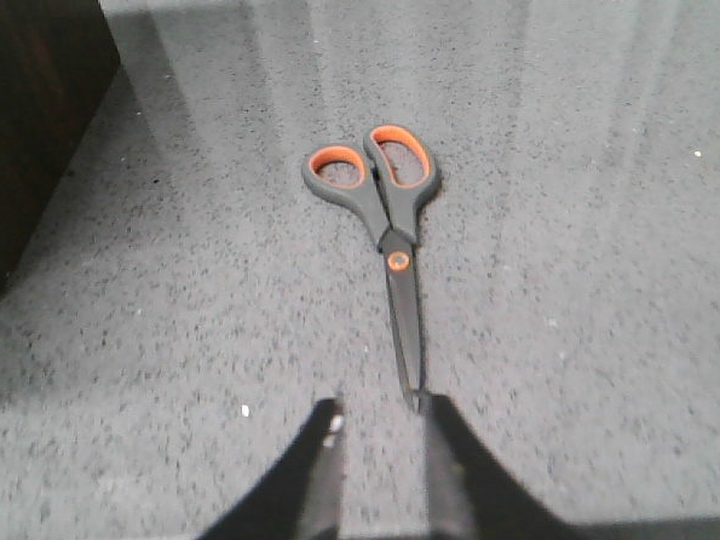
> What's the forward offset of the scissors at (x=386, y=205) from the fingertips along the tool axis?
~23.3 centimeters
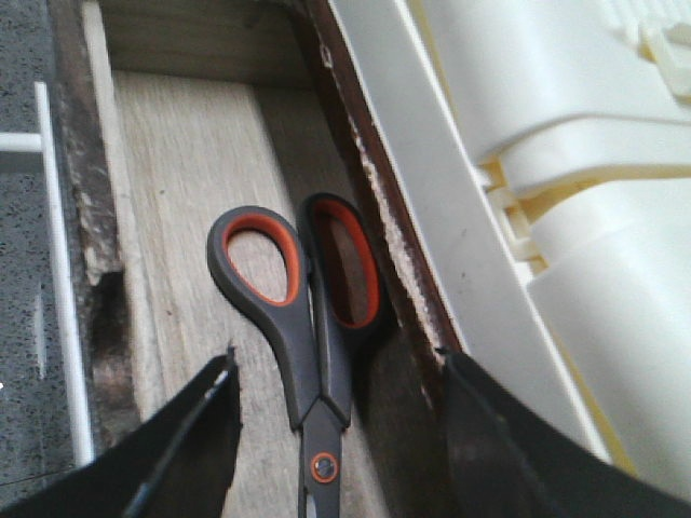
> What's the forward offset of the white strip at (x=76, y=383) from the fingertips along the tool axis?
~1.8 centimeters
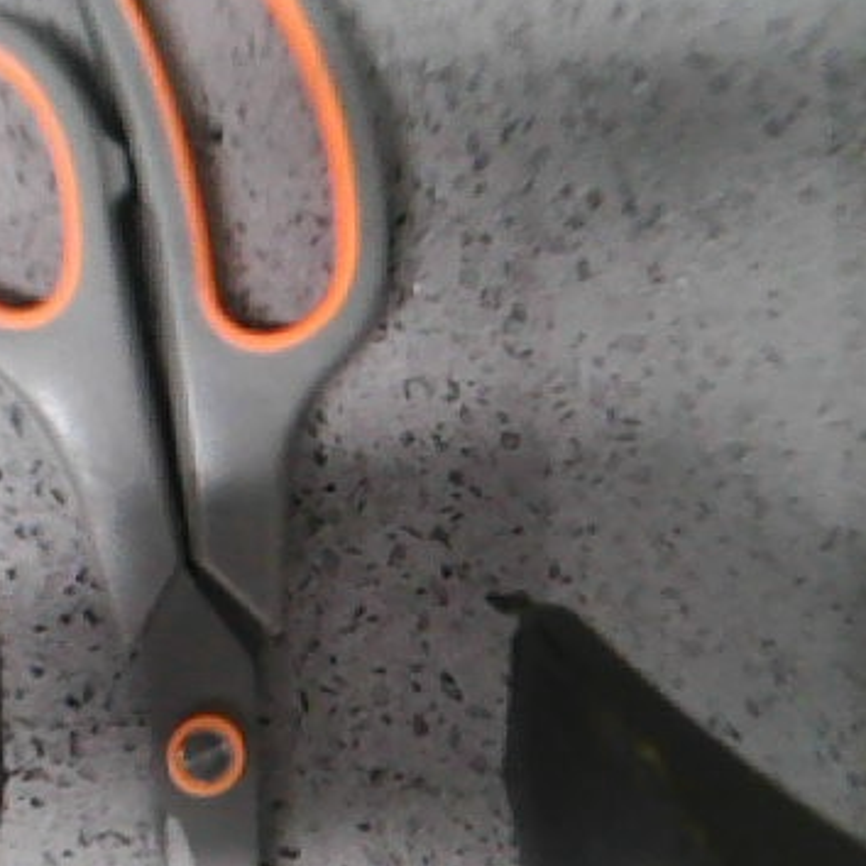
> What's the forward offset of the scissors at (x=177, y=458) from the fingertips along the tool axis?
~5.9 centimeters
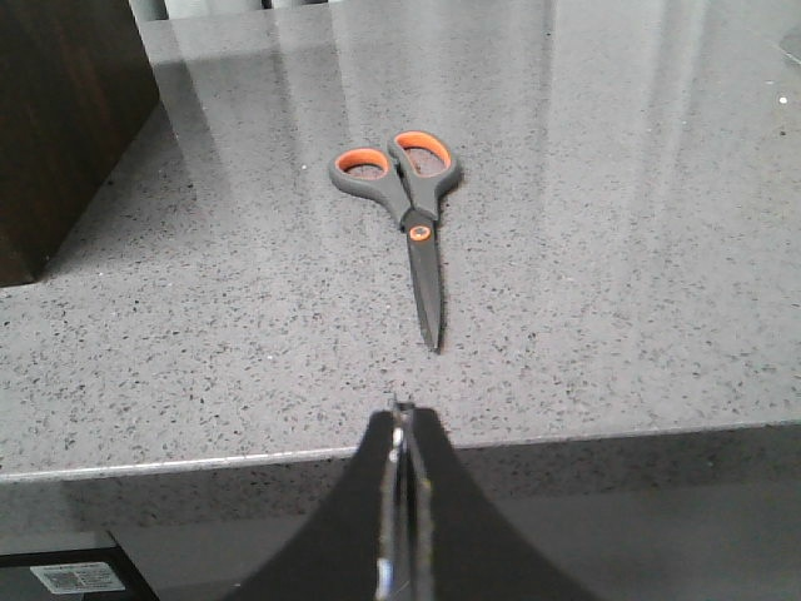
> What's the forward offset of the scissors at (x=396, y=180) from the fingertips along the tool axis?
~26.6 centimeters
